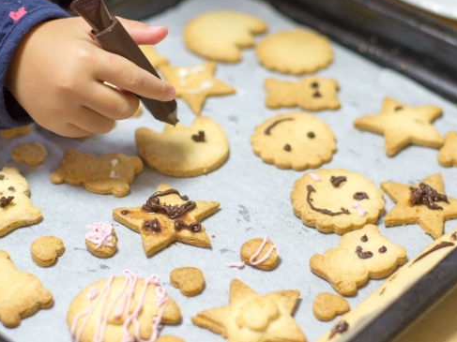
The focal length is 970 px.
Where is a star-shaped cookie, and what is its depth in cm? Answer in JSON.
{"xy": [168, 219], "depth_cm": 54.3}
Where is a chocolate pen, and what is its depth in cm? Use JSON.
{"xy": [121, 47], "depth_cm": 53.3}
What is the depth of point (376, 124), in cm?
61.4
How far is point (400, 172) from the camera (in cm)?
59.3
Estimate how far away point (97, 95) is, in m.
0.536
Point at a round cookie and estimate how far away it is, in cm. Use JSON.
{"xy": [336, 200], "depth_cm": 56.3}
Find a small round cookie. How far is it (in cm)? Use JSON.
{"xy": [184, 148], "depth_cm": 59.1}
